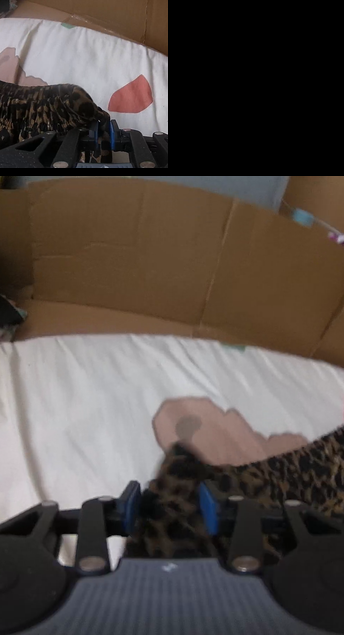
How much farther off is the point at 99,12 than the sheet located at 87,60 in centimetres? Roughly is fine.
4 centimeters
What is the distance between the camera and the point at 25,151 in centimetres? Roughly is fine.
7 centimeters
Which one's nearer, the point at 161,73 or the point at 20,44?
the point at 161,73
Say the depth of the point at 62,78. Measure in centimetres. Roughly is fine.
25 centimeters
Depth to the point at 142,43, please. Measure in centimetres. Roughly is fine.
28 centimeters
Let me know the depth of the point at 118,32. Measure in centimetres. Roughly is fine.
30 centimeters
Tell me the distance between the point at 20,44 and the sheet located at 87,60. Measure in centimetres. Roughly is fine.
17 centimeters
